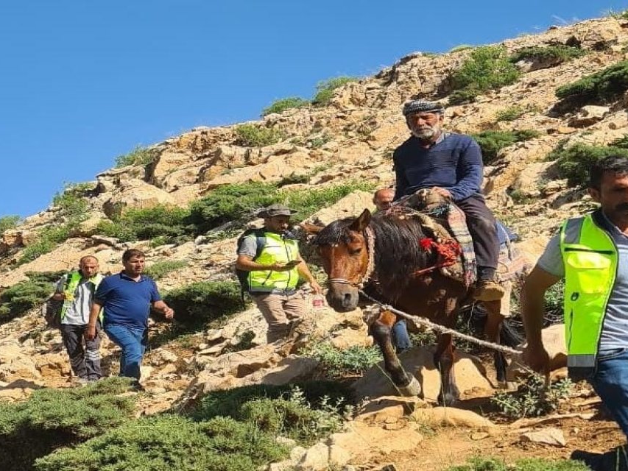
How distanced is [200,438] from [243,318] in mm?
6672

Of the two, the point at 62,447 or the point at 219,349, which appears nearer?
the point at 62,447

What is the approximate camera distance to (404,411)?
19.5ft

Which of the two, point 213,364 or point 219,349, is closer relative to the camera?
point 213,364

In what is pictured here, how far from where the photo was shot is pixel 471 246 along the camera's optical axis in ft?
19.8

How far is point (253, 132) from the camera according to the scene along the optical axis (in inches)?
1135

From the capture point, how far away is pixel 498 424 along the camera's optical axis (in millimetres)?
5656

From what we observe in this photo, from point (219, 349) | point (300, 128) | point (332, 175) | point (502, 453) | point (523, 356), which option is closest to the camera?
point (523, 356)

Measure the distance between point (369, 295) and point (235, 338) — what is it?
487 cm

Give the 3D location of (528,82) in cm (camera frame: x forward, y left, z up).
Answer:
(2459, -690, 492)

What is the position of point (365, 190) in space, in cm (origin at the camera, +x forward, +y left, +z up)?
(1904, -129, 113)

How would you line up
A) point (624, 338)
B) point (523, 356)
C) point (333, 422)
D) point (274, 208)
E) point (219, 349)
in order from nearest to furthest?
point (624, 338) → point (523, 356) → point (333, 422) → point (274, 208) → point (219, 349)

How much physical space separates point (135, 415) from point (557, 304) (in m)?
4.39

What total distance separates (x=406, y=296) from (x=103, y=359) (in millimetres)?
7480

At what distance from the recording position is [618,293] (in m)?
3.37

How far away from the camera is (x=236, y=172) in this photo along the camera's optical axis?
2531 cm

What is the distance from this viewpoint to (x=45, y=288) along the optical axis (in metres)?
17.5

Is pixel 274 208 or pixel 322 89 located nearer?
pixel 274 208

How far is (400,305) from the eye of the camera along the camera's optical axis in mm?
6143

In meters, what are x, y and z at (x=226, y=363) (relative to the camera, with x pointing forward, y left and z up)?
(8.44, 0.98, -1.43)

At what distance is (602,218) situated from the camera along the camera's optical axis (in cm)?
352

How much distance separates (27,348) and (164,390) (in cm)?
564

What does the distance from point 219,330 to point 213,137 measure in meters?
19.1
